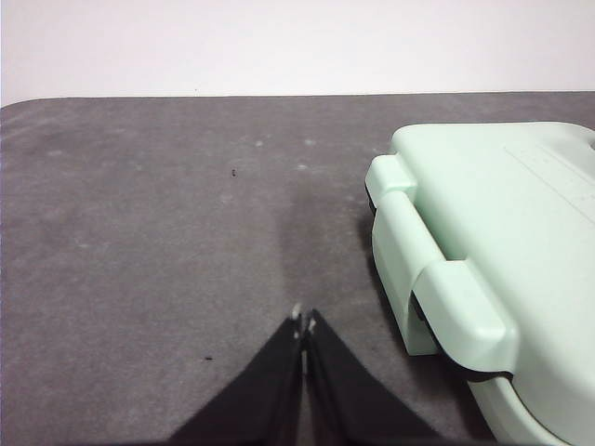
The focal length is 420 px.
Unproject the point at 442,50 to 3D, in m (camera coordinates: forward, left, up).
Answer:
(0.672, -0.218, 0.274)

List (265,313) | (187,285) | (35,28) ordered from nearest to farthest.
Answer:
(265,313), (187,285), (35,28)

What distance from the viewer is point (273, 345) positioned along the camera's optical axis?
0.10 m

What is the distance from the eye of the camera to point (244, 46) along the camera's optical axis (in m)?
0.64

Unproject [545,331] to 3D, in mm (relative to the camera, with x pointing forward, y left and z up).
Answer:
(160, -91, -41)

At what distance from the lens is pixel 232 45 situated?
0.64 m

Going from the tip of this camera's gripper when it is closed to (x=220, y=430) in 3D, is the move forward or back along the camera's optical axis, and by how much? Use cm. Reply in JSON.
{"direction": "back", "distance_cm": 5.5}

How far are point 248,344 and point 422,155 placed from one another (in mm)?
171

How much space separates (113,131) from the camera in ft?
1.77

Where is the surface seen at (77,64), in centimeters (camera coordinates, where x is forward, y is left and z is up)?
(62.9, 33.6, 23.6)

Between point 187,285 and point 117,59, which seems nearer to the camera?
point 187,285

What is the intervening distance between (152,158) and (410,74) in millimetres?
436

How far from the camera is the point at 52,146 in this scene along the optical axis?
0.50m

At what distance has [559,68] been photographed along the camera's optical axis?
704mm

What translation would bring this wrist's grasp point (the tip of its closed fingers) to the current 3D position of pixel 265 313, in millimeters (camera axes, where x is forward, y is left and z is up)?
(158, 27, -30)

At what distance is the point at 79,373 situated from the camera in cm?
24.0

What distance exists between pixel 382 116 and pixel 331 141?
0.12m

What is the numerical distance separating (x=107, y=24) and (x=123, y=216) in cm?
38.0

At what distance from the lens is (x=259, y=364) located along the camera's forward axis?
0.292 ft

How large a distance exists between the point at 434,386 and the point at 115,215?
29.5 cm

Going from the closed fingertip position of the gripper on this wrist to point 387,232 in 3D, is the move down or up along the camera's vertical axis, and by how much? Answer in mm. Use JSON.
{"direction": "up", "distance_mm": 24}

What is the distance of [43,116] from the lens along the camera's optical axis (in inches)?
23.04

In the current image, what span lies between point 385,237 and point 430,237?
1.50 inches

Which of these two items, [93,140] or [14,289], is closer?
[14,289]

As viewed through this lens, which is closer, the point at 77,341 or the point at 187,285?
the point at 77,341

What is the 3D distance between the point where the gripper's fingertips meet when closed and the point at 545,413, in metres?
0.10

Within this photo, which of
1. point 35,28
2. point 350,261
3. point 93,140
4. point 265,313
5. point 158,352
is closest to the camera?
point 158,352
